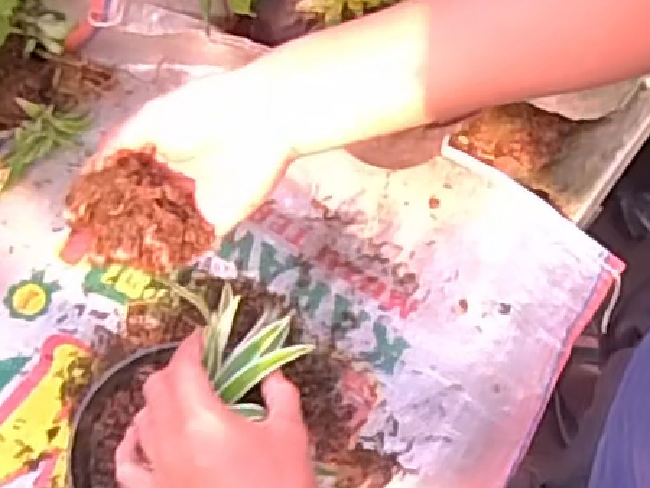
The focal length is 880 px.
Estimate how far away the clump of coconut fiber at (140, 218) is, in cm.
52.9
